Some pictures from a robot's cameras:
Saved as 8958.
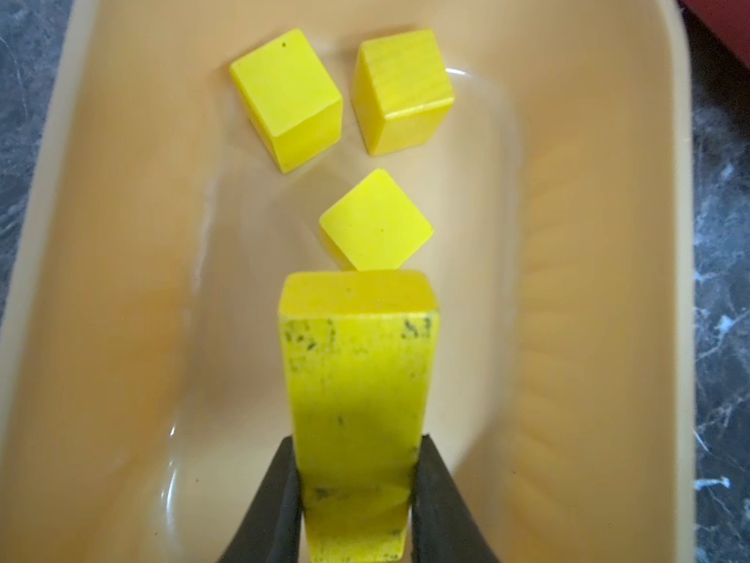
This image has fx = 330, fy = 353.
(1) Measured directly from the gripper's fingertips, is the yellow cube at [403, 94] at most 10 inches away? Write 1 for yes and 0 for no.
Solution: 1
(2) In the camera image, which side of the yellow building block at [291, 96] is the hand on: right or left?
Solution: right
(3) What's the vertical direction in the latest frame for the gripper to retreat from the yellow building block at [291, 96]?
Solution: down
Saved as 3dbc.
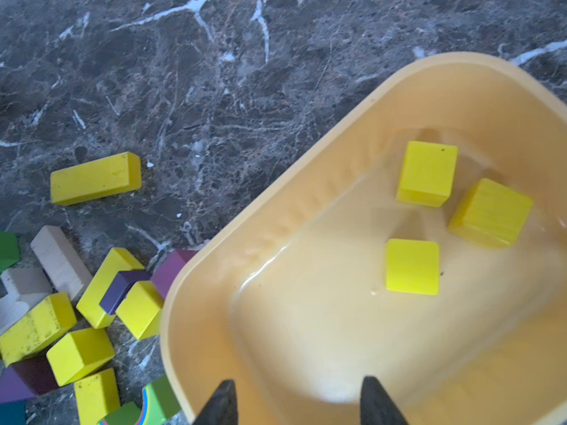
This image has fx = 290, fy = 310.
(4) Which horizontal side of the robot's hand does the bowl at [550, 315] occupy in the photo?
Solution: right
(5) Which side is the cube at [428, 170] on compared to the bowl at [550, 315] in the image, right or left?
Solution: left
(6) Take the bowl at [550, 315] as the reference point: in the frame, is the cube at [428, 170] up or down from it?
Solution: up
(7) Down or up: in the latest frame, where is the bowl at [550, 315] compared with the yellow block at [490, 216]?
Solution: down
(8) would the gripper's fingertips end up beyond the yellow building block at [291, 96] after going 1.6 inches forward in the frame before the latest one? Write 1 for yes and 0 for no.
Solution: 0
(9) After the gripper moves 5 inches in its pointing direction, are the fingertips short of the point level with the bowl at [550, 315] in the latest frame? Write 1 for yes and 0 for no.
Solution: 0
